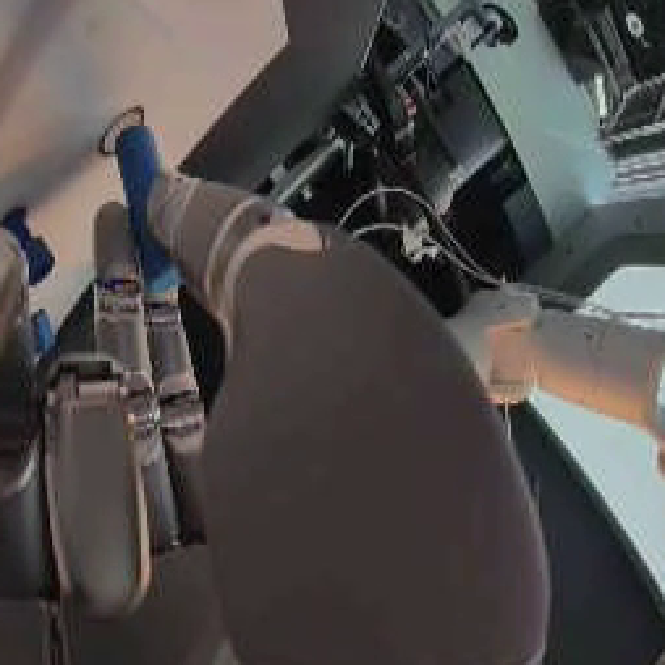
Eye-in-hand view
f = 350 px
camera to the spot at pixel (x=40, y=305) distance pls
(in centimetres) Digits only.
15.7
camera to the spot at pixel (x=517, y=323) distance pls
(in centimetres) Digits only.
43.2
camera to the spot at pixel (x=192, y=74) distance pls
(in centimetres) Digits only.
13.2
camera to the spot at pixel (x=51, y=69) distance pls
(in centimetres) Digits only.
6.1
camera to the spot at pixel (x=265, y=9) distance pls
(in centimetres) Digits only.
13.9
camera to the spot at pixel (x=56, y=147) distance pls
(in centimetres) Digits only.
8.2
